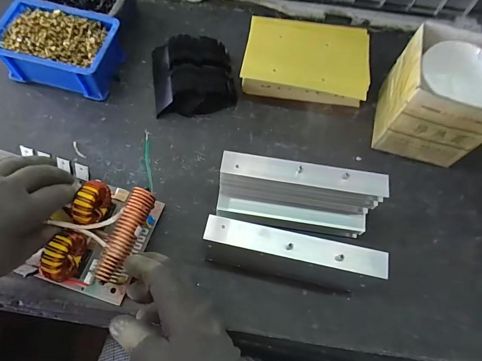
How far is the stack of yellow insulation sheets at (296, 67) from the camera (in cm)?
46.2
